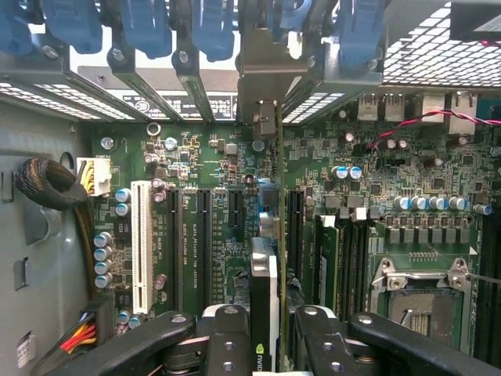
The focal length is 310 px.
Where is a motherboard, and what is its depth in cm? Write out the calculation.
Pixel: (383, 219)
Opposite edges: (95, 206), (481, 238)
Apparent size = √((481 - 95)² + (238 - 206)²) = 387 px
Physical size ≈ 27.4 cm
Depth = focal length × physical size / apparent size = 310 × 27.4 / 387 = 21.9 cm
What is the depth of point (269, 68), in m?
0.099
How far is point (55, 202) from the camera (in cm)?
14.7
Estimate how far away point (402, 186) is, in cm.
21.6
